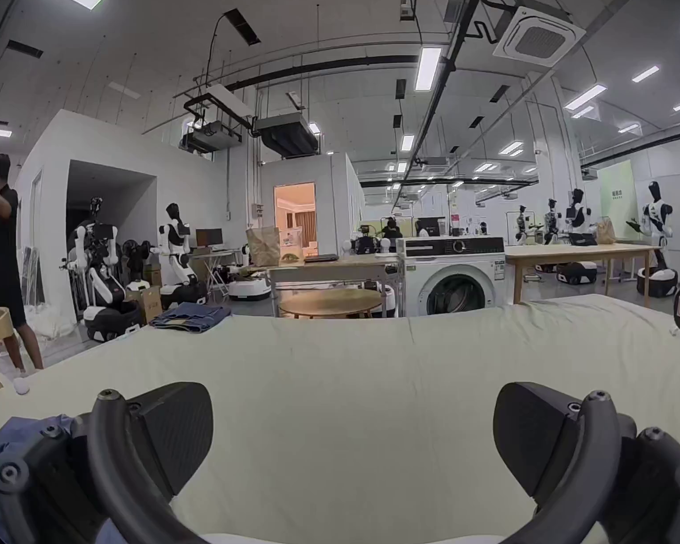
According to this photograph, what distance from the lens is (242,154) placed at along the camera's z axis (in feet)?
18.476

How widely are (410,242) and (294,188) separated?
598.4 centimetres

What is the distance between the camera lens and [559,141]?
4203mm

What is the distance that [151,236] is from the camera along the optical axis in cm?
395.7

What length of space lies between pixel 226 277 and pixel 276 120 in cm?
340.1

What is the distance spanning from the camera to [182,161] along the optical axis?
14.641ft

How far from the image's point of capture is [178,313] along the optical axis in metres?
0.866

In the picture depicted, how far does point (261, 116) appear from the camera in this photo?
5.612 meters

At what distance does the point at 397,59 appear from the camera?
2.941 metres

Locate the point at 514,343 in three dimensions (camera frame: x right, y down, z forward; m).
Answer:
(0.454, 0.194, 0.540)

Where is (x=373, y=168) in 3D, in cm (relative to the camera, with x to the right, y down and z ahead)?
(119.6, -373.1, 850.6)

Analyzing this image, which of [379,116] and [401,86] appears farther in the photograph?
[379,116]

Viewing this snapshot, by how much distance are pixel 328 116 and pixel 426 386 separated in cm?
898.0

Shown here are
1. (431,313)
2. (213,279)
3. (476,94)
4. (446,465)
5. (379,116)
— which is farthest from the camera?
(379,116)

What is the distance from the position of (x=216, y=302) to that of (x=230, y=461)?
3.884m

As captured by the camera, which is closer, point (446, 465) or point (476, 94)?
point (446, 465)

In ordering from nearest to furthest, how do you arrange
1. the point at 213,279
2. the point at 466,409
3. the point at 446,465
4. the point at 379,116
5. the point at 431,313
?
the point at 446,465, the point at 466,409, the point at 431,313, the point at 213,279, the point at 379,116

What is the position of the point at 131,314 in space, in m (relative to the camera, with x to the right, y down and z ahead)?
(-2.171, 0.464, 2.032)

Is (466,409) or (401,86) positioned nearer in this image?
(466,409)

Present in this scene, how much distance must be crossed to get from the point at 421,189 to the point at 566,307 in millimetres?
7813

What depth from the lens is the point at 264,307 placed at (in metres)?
3.426

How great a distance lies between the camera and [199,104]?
13.763ft

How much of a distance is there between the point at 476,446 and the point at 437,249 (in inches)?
43.85
